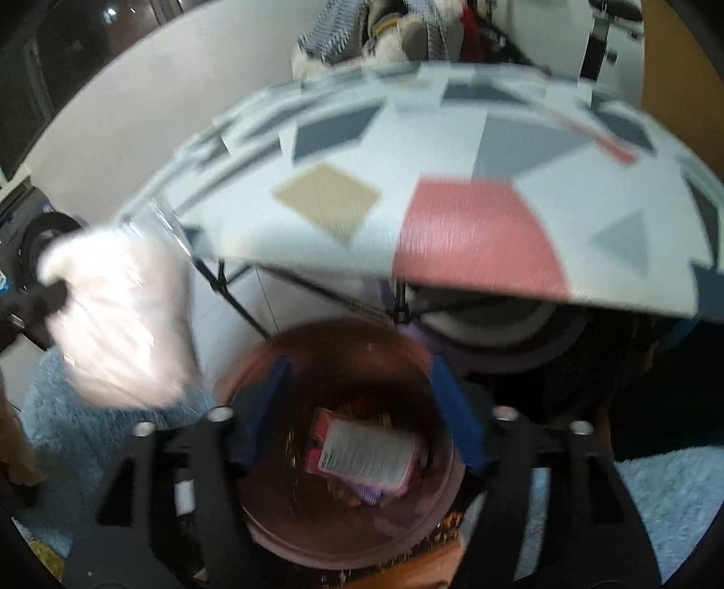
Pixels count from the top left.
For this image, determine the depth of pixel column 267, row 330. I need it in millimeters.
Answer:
Approximately 765 mm.
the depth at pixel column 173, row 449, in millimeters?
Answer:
64 mm, roughly.
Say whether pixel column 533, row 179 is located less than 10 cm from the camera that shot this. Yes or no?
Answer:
No
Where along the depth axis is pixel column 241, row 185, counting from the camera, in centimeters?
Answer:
The camera is 23.5 cm from pixel column 241, row 185.
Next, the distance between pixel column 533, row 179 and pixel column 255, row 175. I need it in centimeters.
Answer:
That's roughly 23.9 cm.
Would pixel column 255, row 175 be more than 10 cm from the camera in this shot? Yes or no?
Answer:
Yes
